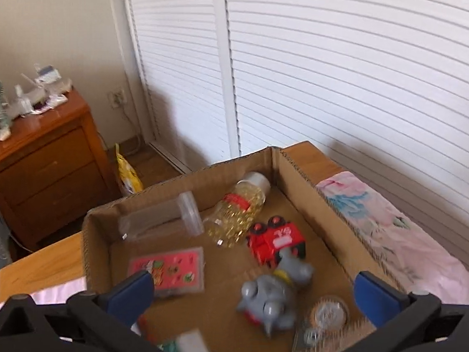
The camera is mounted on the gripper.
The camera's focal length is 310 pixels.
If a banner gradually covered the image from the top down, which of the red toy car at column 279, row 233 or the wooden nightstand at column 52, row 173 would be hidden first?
the wooden nightstand

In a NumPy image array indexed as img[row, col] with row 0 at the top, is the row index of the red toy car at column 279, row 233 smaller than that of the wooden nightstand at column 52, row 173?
no

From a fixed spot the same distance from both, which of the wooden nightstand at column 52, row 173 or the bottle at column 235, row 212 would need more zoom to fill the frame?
the bottle

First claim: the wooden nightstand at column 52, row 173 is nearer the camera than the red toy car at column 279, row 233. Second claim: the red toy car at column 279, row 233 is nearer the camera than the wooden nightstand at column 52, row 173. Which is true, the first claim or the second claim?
the second claim

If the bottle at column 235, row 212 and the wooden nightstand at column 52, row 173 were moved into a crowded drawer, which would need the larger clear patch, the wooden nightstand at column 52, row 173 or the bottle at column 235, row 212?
the wooden nightstand

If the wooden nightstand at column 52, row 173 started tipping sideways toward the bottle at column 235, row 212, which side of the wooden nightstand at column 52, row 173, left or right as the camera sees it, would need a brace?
right

